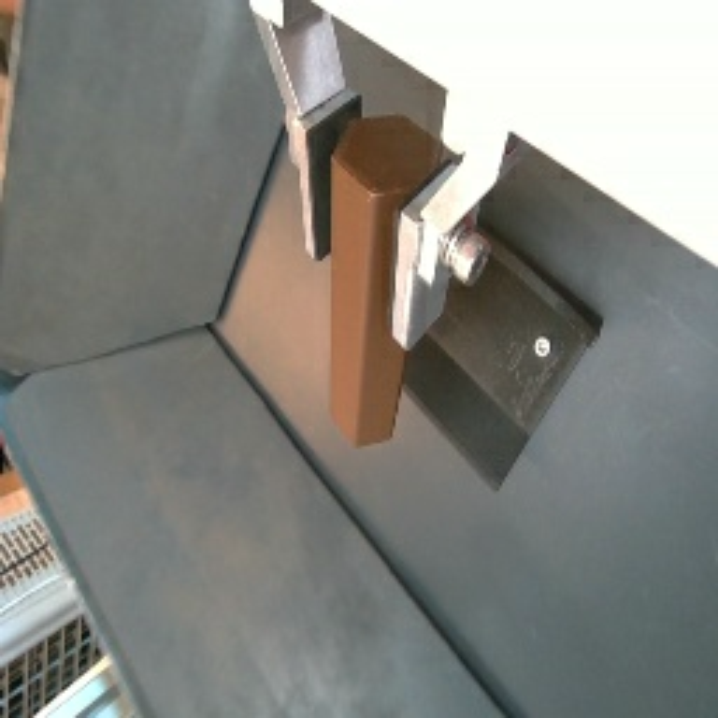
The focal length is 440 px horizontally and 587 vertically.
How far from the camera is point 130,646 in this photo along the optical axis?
36.8cm

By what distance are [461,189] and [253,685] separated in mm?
356

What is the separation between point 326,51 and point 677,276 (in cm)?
24.9

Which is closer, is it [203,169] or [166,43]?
[166,43]

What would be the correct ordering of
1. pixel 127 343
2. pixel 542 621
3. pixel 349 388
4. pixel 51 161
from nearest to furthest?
pixel 349 388, pixel 542 621, pixel 51 161, pixel 127 343

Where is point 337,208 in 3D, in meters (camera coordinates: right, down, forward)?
(-0.004, -0.035, 0.134)

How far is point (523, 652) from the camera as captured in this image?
1.111 feet

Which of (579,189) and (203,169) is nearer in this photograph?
(579,189)

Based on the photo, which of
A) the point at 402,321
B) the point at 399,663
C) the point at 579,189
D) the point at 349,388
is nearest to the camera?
the point at 402,321

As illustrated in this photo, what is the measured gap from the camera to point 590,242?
287mm

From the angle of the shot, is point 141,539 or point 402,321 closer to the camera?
point 402,321

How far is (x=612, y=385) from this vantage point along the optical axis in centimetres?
28.8

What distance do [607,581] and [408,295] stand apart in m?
0.272

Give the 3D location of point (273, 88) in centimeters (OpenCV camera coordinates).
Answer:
(-6.8, -17.8, 38.1)

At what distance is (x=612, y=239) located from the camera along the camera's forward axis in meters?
0.280

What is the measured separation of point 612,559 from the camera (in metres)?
0.299

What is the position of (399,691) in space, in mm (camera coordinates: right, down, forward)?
(39, 200, 349)

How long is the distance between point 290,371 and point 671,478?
12.14 inches

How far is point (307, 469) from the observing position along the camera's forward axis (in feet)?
1.360

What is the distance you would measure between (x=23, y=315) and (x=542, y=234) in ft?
1.598

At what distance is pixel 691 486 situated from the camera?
0.892 ft

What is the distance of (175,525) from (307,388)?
6.06 inches

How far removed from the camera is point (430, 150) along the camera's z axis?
5.17 inches
